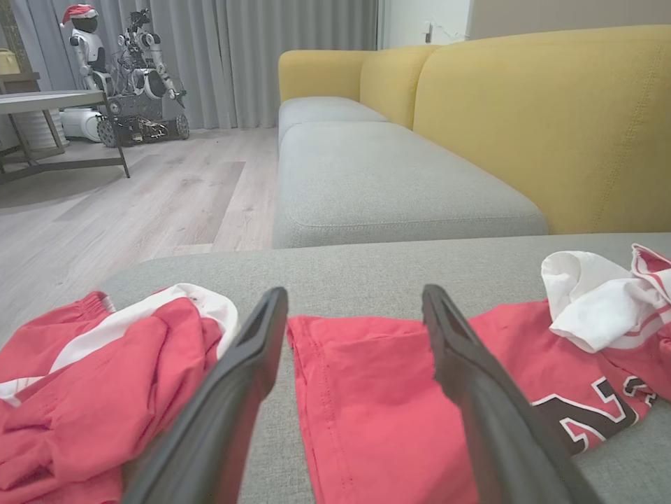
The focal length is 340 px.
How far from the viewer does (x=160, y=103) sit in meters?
2.984

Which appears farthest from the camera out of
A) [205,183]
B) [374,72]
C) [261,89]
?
[261,89]

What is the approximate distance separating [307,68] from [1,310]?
243.2 centimetres

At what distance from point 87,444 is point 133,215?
5.125 feet

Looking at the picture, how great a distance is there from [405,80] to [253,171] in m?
1.030

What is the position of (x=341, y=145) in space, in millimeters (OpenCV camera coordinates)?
(19, -317, 1038)

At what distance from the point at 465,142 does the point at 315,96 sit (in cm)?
195.5

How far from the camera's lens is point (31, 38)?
2.960 meters

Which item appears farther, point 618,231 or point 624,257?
point 618,231

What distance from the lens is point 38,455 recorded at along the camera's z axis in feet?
0.615

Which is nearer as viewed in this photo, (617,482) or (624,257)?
(617,482)

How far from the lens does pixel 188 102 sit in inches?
134.08

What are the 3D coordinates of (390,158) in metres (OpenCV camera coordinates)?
(0.144, -0.242, 0.892)

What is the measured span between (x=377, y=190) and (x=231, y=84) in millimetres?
3256

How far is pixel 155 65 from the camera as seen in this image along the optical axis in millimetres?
2866

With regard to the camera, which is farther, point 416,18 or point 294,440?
point 416,18

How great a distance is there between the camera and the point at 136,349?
0.757 feet

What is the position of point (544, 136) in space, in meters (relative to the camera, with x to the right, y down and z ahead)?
(0.470, -0.260, 0.748)

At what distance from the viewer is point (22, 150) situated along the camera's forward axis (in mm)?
2231

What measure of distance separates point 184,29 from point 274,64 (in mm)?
821

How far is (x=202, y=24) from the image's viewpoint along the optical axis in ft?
10.328

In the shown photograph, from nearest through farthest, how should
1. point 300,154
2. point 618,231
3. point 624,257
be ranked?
1. point 624,257
2. point 618,231
3. point 300,154

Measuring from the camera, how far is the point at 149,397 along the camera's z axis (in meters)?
0.204
